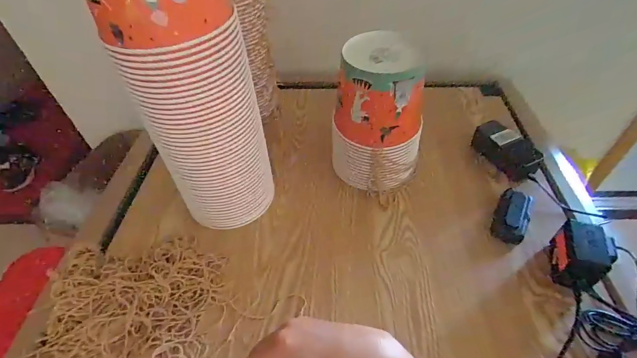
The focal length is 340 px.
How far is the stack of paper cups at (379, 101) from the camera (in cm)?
59.8
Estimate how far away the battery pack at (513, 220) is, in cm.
59.7
